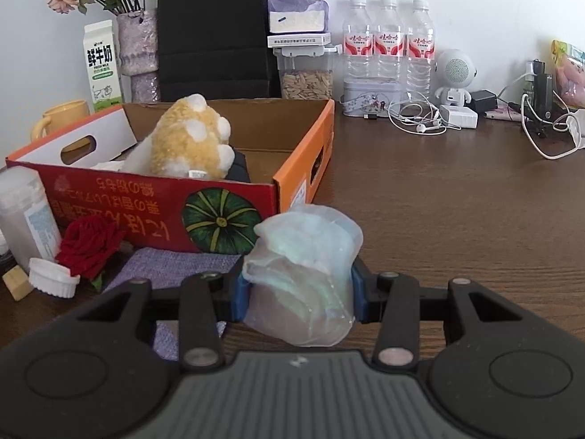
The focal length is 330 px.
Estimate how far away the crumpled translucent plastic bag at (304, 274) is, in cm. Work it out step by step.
True size: about 3.8 cm
Opposite edges: (243, 268), (350, 280)
Apparent size = sqrt((350 - 243)^2 + (280 - 268)^2) = 108 px
Depth = focal length * true size / apparent size = 330 * 3.8 / 108 = 11.6 cm
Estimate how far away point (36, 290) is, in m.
0.189
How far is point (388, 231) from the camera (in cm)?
26.5
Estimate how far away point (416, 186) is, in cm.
33.5
